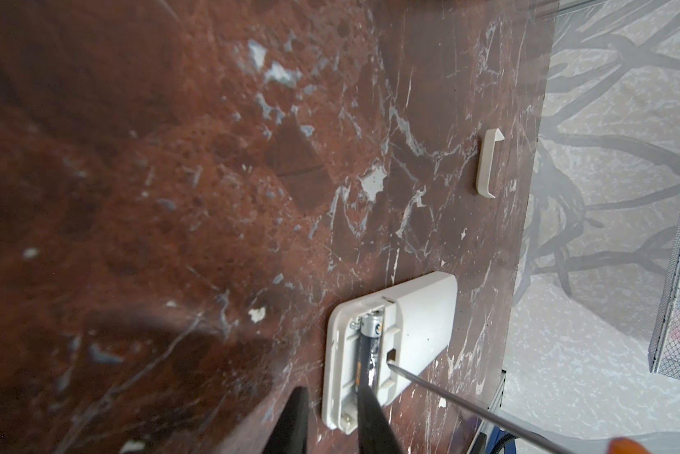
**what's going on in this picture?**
a white plastic device with an open battery compartment lies on a reddish-brown marbled surface, with a thin metal rod poking at it and dark gripper tips at the bottom edge.

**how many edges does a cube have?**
twelve edges

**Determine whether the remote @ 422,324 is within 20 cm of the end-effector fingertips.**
Yes.

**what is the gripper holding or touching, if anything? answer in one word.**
nothing

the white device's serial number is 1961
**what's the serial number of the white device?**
the white device's serial number is 1961.

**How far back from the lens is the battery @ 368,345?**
The battery @ 368,345 has a depth from the camera of 12 cm.

